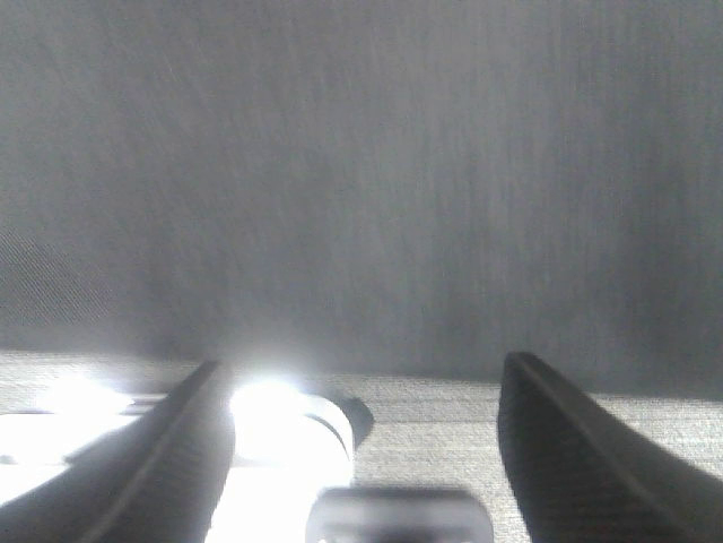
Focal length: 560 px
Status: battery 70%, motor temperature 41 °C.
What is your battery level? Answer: 70%
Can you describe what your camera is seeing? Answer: I see a plain dark grey surface across most of the view, with a lighter grey textured strip below it, my two dark gripper fingers at the bottom, and very bright white glare at the lower left.
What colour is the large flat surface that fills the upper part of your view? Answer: Dark grey
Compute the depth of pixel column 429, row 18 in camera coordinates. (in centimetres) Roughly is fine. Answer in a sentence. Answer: Its depth is about 34 cm.
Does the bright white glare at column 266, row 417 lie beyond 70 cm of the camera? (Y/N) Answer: N
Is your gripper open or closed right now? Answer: My gripper is open, with a wide gap between its two fingers.
